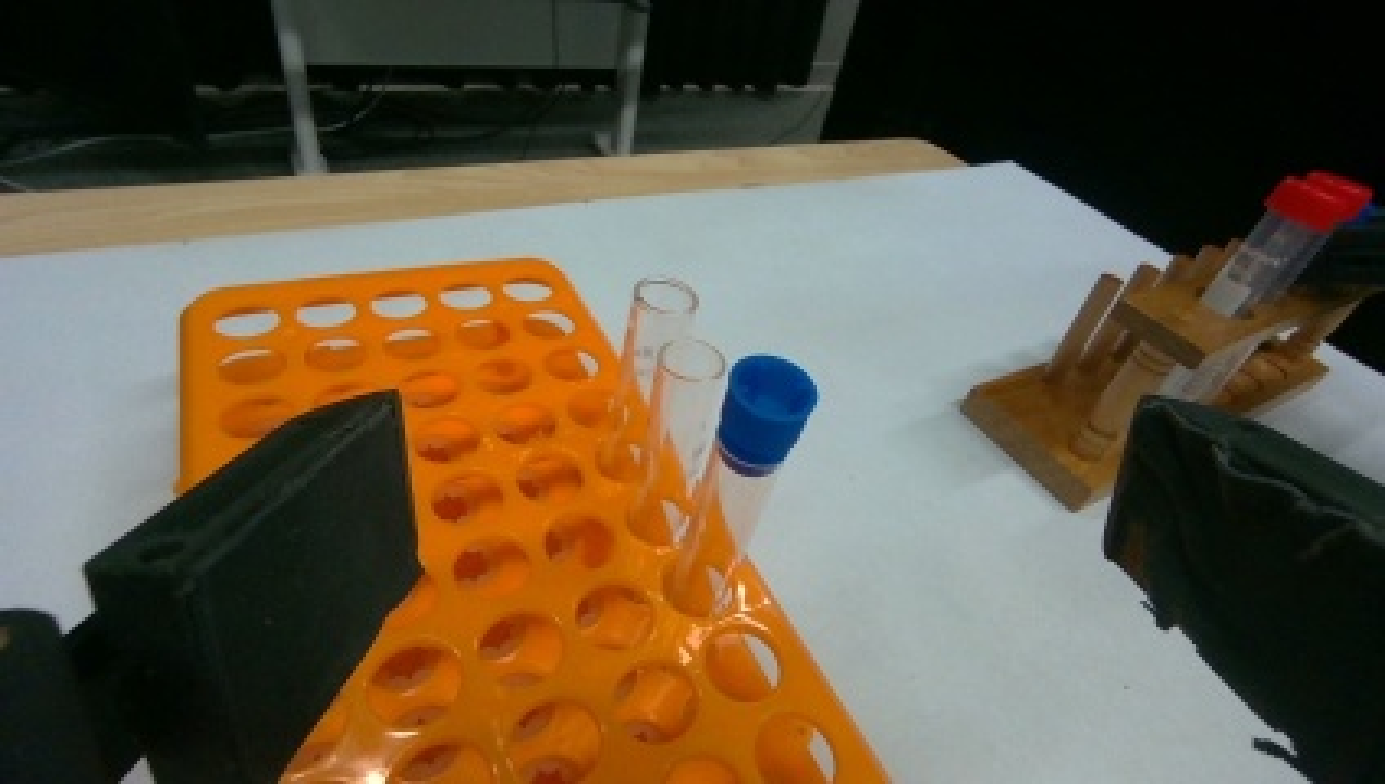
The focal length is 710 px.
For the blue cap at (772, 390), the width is 0.014 m.
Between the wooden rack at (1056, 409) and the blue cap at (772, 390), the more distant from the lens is the wooden rack.
